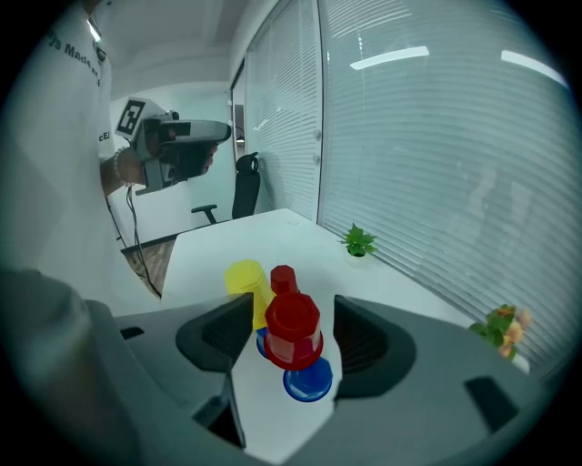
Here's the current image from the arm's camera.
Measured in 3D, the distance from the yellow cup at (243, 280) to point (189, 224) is 246.9 cm.
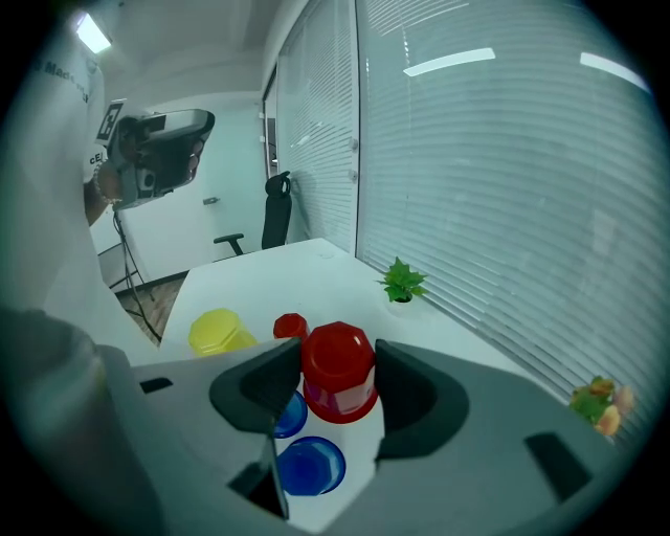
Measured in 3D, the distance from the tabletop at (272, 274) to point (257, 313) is 16.4 cm.
